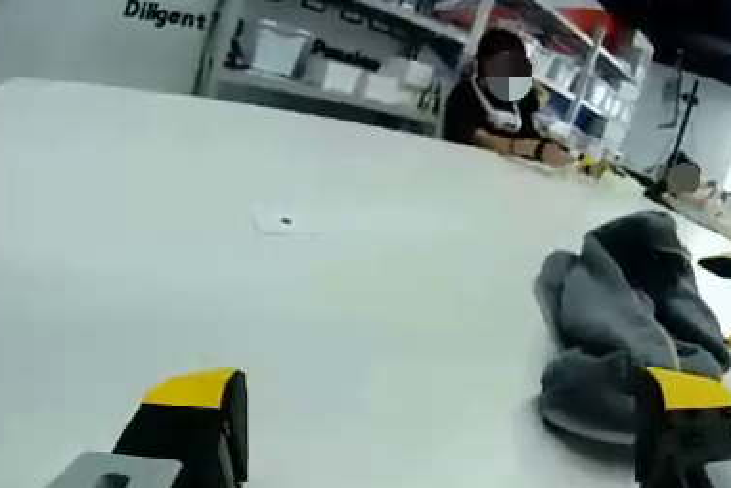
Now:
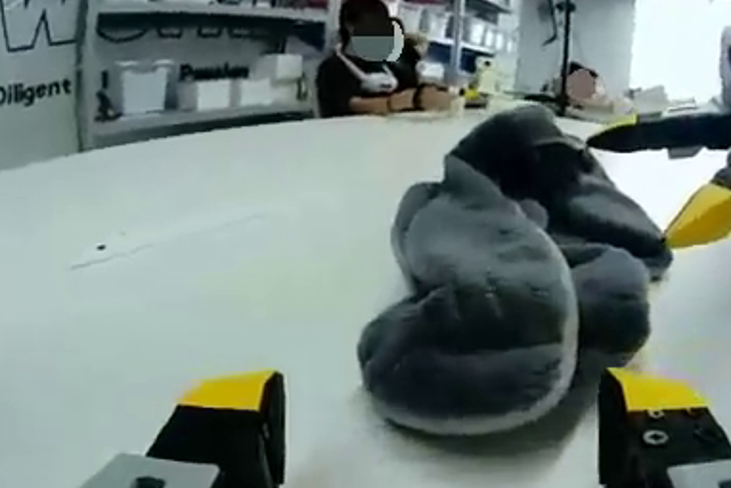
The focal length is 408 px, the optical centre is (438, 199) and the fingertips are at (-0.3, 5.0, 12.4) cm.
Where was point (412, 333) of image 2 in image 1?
[592, 375]
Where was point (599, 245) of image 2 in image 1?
[695, 346]
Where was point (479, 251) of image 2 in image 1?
[627, 329]
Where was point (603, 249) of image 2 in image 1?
[697, 350]
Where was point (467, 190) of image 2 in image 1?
[602, 270]
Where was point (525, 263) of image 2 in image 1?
[652, 345]
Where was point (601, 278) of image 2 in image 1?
[694, 369]
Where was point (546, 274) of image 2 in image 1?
[664, 358]
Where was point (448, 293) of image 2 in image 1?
[622, 356]
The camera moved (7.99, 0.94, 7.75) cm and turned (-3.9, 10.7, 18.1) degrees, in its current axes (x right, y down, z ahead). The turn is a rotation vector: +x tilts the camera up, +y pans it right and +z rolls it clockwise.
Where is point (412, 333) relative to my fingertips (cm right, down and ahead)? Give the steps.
Match in image 1: (592, 375)
Lens distortion: too large to triangulate
Depth ≈ 14.1 cm
Right of the camera ≈ -0.9 cm
Down from the camera ≈ 4.9 cm
From the fingertips = (right, down, depth) - fingertips = (-0.9, 4.9, 14.1) - (-0.3, 5.0, 12.4) = (-0.6, -0.1, 1.7) cm
Between the fingers? no
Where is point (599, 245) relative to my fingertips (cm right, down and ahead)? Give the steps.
Match in image 1: (695, 346)
Lens distortion: too large to triangulate
Depth ≈ 20.6 cm
Right of the camera ≈ 8.7 cm
Down from the camera ≈ 2.5 cm
From the fingertips = (right, down, depth) - fingertips = (8.7, 2.5, 20.6) - (-0.3, 5.0, 12.4) = (9.0, -2.5, 8.2) cm
Between the fingers? no
